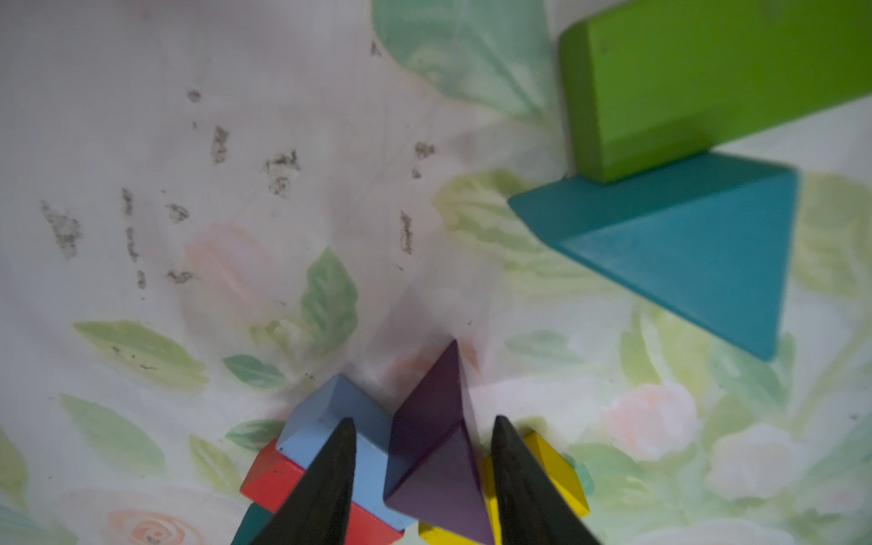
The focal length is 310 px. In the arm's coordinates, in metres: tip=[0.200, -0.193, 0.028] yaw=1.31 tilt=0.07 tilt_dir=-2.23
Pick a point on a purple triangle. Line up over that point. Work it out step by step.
Purple triangle: pixel (438, 453)
Going straight down, the gripper lands at: (426, 436)
Gap right in the picture ≈ 0.003 m
Gap up in the picture ≈ 0.010 m (as if seen from straight overhead; perspective puts the point's pixel below the landing spot)
Picture right, in the arm's axes = (cos(yaw), sin(yaw)) = (cos(1.31), sin(1.31)) = (0.258, 0.966)
Picture up, in the arm's axes = (-sin(yaw), cos(yaw)) = (-0.966, 0.258)
Move = gap right · picture right + gap up · picture up = 0.003 · (0.258, 0.966) + 0.010 · (-0.966, 0.258) = (-0.009, 0.005) m
New position = tip + move = (0.200, -0.193) + (-0.009, 0.005) = (0.191, -0.188) m
Length of the move = √((-0.009)² + 0.005²) = 0.010 m
Lined up already (within 0.02 m)? 0.010 < 0.02, so yes
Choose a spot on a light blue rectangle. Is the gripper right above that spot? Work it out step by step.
Light blue rectangle: pixel (370, 462)
Going straight down, the gripper lands at: (426, 436)
Gap right in the picture ≈ -0.019 m
Gap up in the picture ≈ -0.014 m
Picture right, in the arm's axes = (cos(yaw), sin(yaw)) = (cos(1.31), sin(1.31)) = (0.258, 0.966)
Picture up, in the arm's axes = (-sin(yaw), cos(yaw)) = (-0.966, 0.258)
Move = gap right · picture right + gap up · picture up = -0.019 · (0.258, 0.966) + (-0.014) · (-0.966, 0.258) = (0.009, -0.022) m
New position = tip + move = (0.200, -0.193) + (0.009, -0.022) = (0.209, -0.215) m
Length of the move = √(0.009² + (-0.022)²) = 0.024 m
Lined up (within 0.02 m)? 0.024 ≥ 0.02, so no
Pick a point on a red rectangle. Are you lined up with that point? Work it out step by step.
Red rectangle: pixel (279, 481)
Going straight down, the gripper lands at: (426, 436)
Gap right in the picture ≈ -0.053 m
Gap up in the picture ≈ -0.026 m
Picture right, in the arm's axes = (cos(yaw), sin(yaw)) = (cos(1.31), sin(1.31)) = (0.258, 0.966)
Picture up, in the arm's axes = (-sin(yaw), cos(yaw)) = (-0.966, 0.258)
Move = gap right · picture right + gap up · picture up = -0.053 · (0.258, 0.966) + (-0.026) · (-0.966, 0.258) = (0.011, -0.058) m
New position = tip + move = (0.200, -0.193) + (0.011, -0.058) = (0.211, -0.251) m
Length of the move = √(0.011² + (-0.058)²) = 0.059 m
Lined up (within 0.02 m)? 0.059 ≥ 0.02, so no
